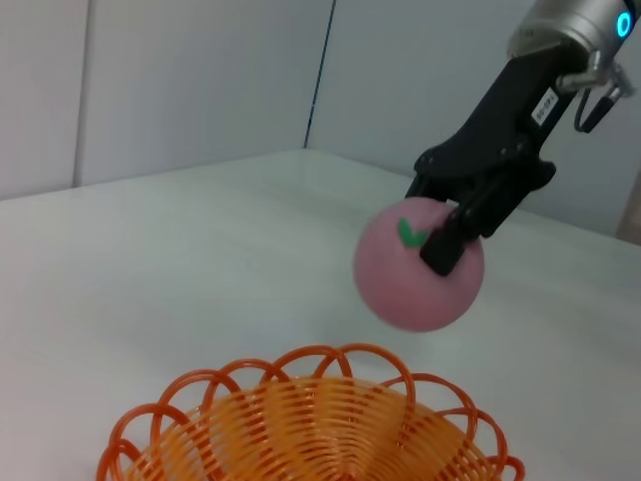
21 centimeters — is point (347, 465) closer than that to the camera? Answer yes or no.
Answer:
No
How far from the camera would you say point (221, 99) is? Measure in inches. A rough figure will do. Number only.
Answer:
28
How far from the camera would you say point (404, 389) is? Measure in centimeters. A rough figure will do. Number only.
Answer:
39
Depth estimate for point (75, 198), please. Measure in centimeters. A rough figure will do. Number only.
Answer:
57
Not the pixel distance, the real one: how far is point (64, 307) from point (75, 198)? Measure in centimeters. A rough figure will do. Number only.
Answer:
19
